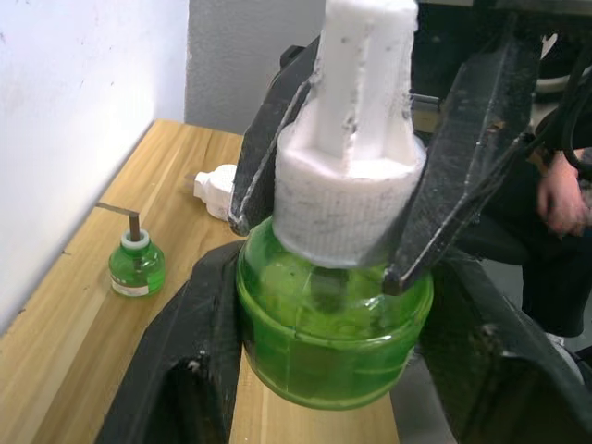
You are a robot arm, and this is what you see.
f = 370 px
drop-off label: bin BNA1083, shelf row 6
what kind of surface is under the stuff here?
it's a light wooden tabletop with visible grain, next to a wall.
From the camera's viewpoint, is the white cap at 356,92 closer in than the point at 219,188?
yes
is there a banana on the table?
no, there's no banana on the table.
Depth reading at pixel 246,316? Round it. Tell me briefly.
7 centimetres or so.
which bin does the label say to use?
bin BNA1083
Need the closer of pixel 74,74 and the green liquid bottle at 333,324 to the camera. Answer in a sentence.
The green liquid bottle at 333,324 is closer to the camera.
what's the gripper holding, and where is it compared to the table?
the gripper is holding a green bottle with a white top above the wooden table.
